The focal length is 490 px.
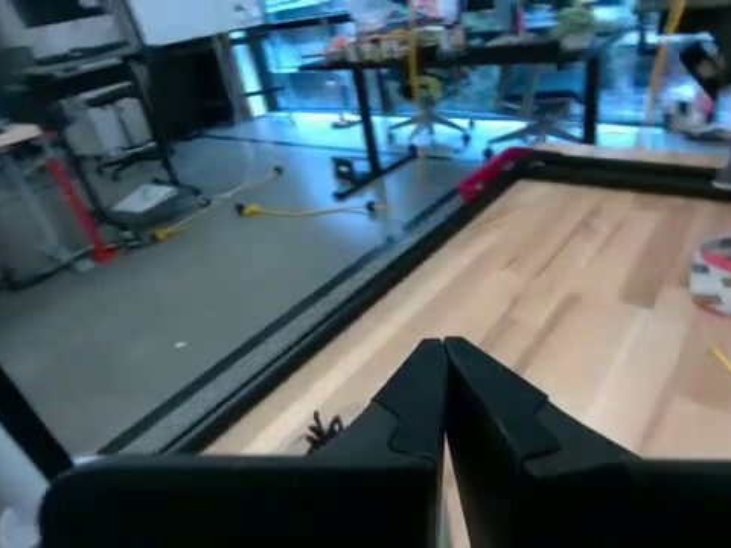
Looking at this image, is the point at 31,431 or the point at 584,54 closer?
the point at 31,431

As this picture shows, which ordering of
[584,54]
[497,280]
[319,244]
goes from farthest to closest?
[319,244]
[584,54]
[497,280]

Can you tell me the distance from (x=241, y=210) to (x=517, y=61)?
80.96 inches

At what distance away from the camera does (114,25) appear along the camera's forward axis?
337.4 cm

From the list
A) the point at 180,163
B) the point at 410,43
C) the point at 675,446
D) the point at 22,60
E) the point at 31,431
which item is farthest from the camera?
the point at 180,163

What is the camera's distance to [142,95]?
3443 millimetres

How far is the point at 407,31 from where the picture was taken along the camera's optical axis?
2.373 m

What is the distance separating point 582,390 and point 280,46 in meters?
4.906

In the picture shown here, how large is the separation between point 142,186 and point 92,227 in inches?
27.12

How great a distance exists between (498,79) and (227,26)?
2.426 meters

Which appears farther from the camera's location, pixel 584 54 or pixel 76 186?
pixel 76 186

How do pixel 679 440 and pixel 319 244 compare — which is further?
pixel 319 244

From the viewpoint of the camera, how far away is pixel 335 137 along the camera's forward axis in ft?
14.439

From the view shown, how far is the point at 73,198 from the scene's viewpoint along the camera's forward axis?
3099 mm

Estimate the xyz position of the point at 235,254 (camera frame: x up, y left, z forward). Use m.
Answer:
(0.107, 0.731, 2.831)

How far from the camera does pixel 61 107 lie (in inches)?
129.81

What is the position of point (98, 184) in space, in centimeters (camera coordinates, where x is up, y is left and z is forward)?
(71.2, 213.0, 404.2)

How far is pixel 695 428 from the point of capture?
0.364 meters

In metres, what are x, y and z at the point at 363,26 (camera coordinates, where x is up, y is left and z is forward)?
(1.313, 0.009, 2.622)

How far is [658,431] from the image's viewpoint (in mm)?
368

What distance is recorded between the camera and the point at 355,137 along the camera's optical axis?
168.83 inches

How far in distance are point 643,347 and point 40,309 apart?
3.033 m

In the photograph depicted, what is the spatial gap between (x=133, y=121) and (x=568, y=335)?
4521 mm
